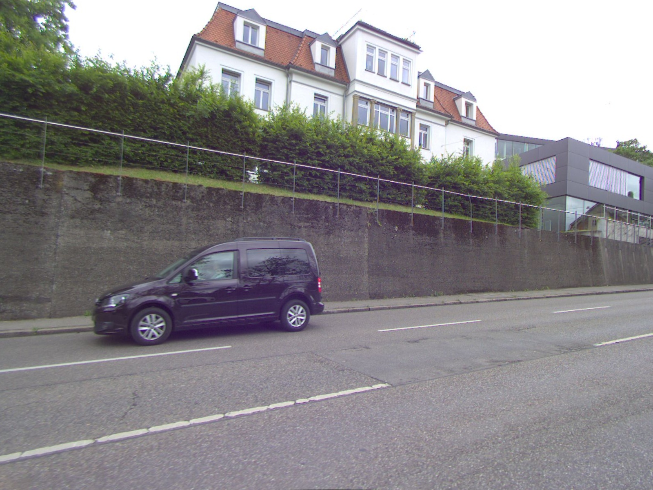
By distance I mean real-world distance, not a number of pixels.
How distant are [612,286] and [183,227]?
19.2 m

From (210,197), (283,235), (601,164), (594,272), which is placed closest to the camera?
(210,197)

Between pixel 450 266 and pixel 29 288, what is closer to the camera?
pixel 29 288

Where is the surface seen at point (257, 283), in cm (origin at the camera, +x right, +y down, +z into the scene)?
(-135, 72, 788)

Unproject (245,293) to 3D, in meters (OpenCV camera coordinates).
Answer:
(-1.53, 0.89, 7.70)

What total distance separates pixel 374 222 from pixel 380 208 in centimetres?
59

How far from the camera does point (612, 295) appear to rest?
14.9 meters

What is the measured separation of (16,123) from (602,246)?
26.4 metres

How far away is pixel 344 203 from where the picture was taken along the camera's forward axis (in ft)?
44.5

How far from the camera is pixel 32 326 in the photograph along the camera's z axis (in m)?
7.96

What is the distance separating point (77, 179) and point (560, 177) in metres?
31.8

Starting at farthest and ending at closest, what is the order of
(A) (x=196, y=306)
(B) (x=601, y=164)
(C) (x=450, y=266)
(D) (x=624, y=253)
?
(B) (x=601, y=164), (D) (x=624, y=253), (C) (x=450, y=266), (A) (x=196, y=306)

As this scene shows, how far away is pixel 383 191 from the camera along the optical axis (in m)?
17.4

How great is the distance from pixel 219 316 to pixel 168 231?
419cm

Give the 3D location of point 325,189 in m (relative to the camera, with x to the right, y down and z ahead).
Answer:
(-0.06, -2.15, 16.23)

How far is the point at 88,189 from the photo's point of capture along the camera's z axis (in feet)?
32.6

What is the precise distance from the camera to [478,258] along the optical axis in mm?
16461

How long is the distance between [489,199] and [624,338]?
48.2 feet

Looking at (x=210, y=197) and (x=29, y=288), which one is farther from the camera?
(x=210, y=197)

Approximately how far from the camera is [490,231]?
1697cm

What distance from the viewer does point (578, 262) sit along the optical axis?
788 inches

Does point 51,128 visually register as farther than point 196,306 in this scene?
Yes

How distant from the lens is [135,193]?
10.4 m
